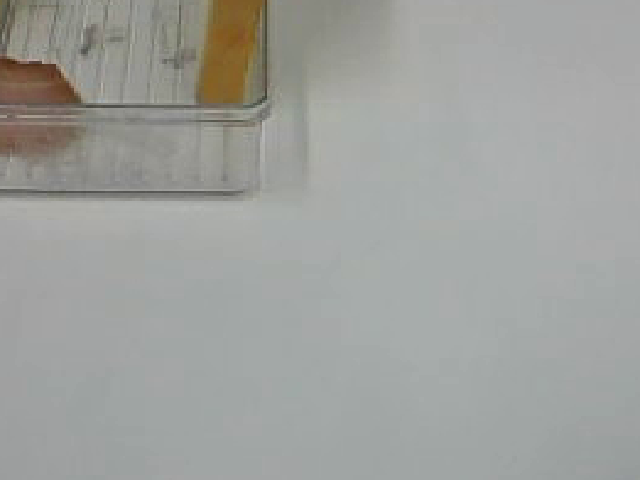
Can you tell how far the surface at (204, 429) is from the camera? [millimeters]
Roughly 400 millimeters.
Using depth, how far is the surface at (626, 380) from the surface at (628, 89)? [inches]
Roughly 5.9 inches.
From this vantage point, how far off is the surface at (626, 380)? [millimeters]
Roughly 422 millimeters.
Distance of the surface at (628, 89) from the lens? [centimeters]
Roughly 52.1 centimeters.
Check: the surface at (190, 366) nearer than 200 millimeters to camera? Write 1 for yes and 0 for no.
0
